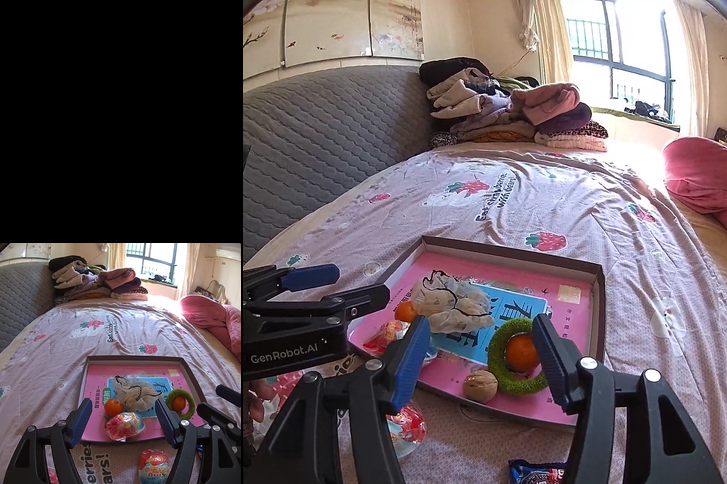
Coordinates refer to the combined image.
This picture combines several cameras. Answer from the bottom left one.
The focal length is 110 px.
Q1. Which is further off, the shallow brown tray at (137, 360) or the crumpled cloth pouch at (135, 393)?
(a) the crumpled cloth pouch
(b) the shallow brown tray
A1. b

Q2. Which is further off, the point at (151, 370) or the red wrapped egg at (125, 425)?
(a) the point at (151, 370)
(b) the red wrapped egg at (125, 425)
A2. a

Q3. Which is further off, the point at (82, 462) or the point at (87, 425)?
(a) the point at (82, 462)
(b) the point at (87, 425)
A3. b

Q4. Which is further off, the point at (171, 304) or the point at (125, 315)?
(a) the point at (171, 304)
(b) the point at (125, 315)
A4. a

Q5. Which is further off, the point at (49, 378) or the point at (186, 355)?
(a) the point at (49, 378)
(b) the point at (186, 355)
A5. b

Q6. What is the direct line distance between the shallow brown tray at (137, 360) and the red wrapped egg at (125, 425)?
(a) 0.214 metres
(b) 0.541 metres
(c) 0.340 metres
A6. a

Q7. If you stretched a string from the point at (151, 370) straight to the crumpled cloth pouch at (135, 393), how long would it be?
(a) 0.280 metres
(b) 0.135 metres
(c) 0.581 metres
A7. b

